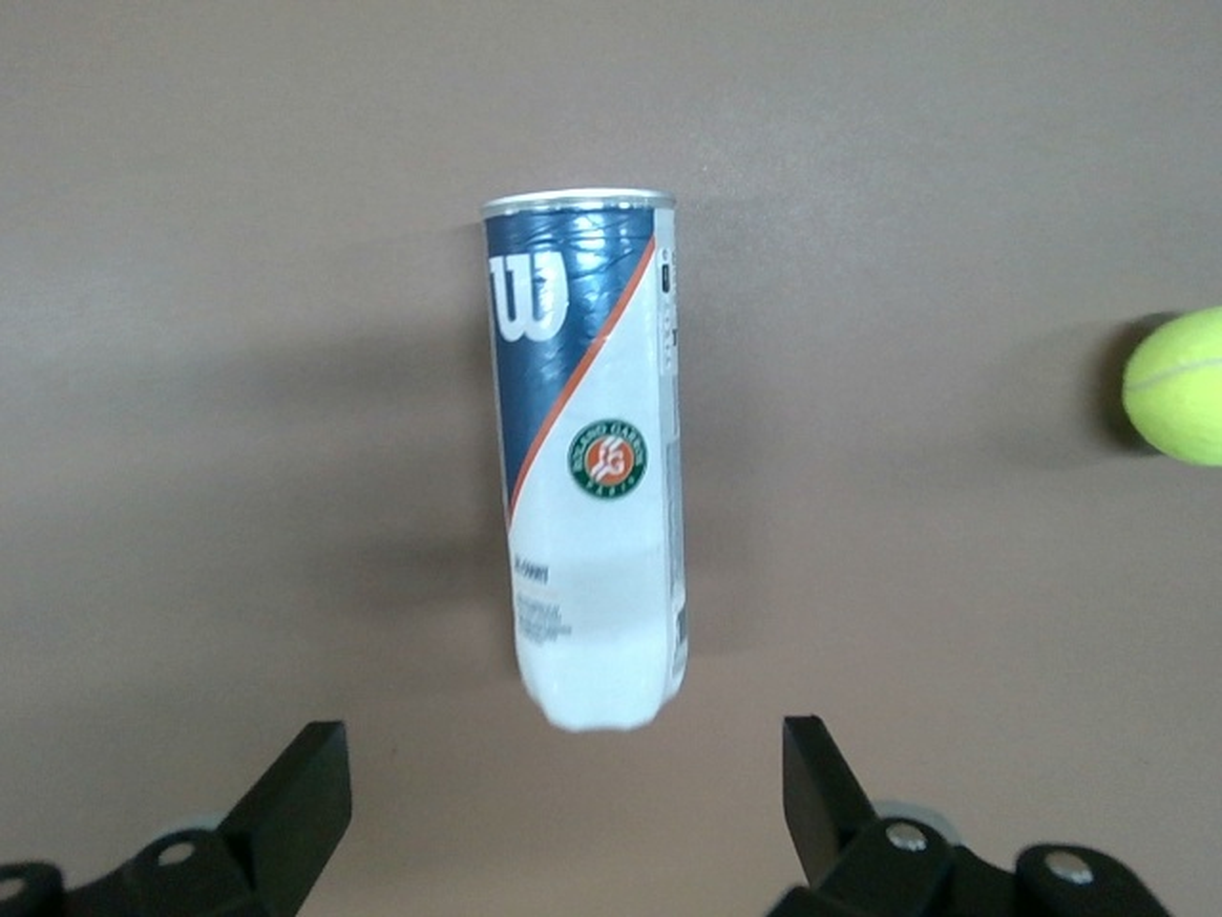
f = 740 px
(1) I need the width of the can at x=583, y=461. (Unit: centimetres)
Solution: ~7 cm
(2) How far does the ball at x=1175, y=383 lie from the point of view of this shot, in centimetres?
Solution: ~30 cm
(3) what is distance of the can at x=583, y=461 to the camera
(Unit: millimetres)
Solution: ~273 mm
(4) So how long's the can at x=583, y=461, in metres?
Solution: ~0.21 m
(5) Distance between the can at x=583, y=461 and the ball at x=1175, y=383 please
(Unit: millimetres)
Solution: ~242 mm
